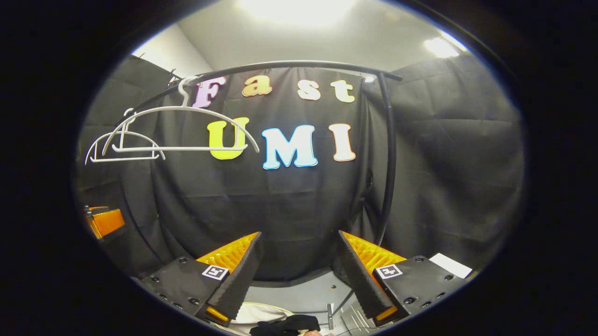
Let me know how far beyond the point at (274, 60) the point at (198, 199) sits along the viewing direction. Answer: about 22in
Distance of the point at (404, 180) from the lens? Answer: about 27in
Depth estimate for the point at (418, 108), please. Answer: about 23in
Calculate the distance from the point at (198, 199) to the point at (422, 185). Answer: about 51in
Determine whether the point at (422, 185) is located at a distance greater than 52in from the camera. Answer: nope
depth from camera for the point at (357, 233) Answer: about 37in
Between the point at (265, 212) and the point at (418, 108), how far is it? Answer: about 46in
